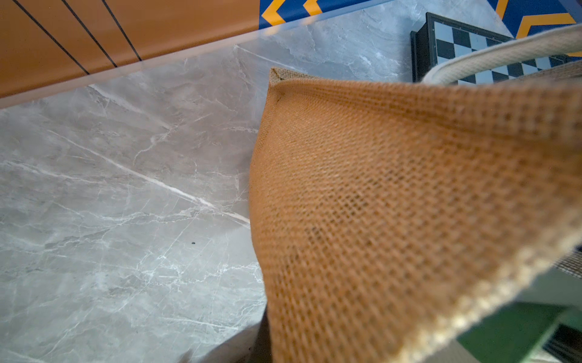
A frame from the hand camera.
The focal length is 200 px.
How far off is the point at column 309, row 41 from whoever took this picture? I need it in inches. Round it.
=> 14 inches.
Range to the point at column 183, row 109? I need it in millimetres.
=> 287 millimetres.
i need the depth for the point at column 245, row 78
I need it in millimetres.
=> 314 millimetres.
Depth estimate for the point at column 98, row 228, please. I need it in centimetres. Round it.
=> 24 centimetres.
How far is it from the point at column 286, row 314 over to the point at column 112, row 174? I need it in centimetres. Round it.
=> 29 centimetres.
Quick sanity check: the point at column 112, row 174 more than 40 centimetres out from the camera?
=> Nope.
